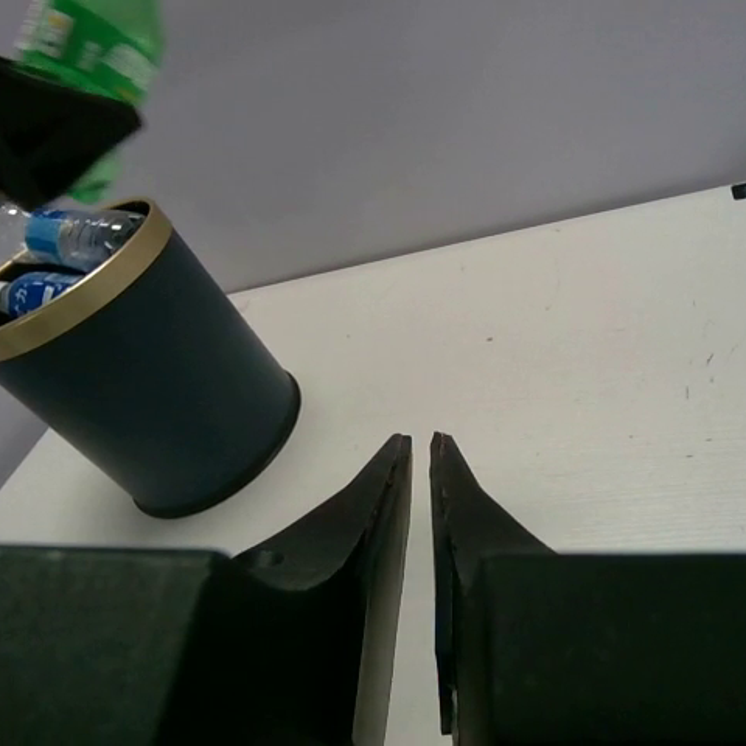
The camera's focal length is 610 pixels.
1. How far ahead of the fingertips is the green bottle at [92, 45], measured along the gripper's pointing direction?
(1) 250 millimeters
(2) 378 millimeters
1
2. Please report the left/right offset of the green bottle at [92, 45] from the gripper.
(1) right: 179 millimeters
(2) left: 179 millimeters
2
